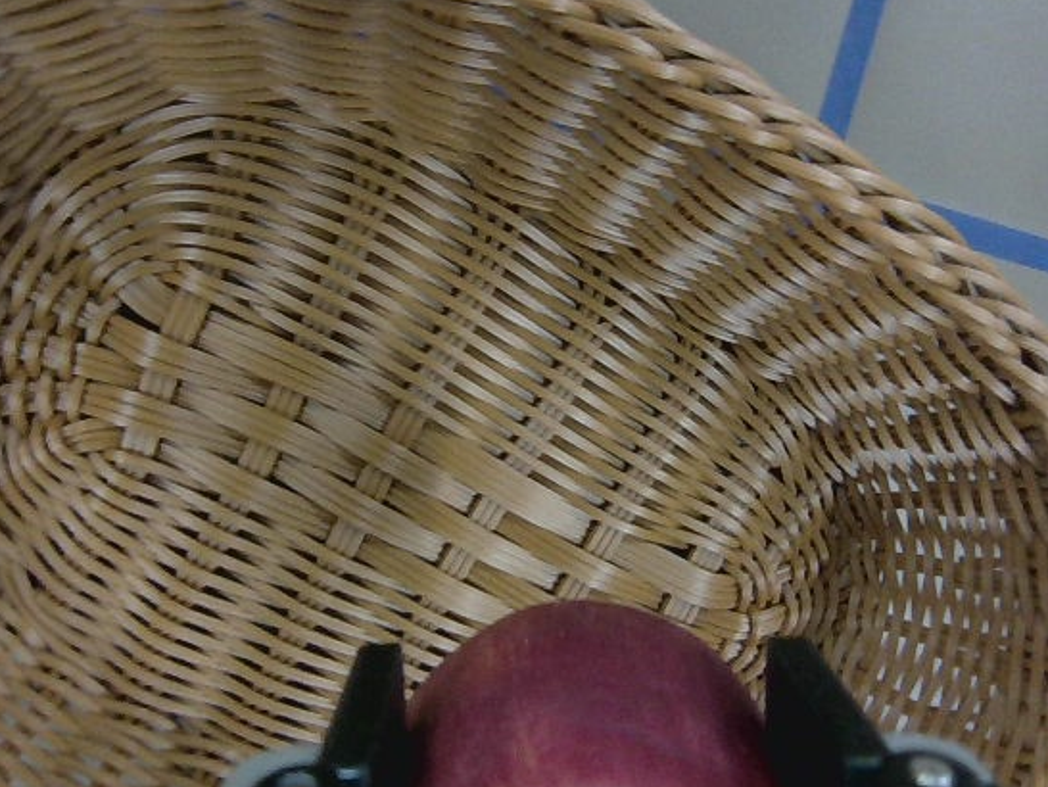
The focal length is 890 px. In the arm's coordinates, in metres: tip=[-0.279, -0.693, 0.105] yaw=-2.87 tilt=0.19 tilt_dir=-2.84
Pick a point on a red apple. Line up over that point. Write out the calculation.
Red apple: pixel (578, 713)
Spot straight below the gripper: (582, 684)
Error right in the image ≈ -0.007 m
Error up in the image ≈ 0.008 m (measured in the arm's xy plane; from this camera angle, the point appears below the landing spot)
Image right, in the arm's axes = (cos(yaw), sin(yaw)) = (cos(-2.87), sin(-2.87)) = (-0.963, -0.268)
Image up, in the arm's axes = (-sin(yaw), cos(yaw)) = (0.268, -0.963)
Move = error right · image right + error up · image up = -0.007 · (-0.963, -0.268) + 0.008 · (0.268, -0.963) = (0.009, -0.006) m
Target = tip + move = (-0.279, -0.693) + (0.009, -0.006) = (-0.270, -0.699) m
Length of the move = √(0.009² + (-0.006)²) = 0.011 m
Lined up before moving (within 0.02 m)? 0.011 < 0.02, so yes
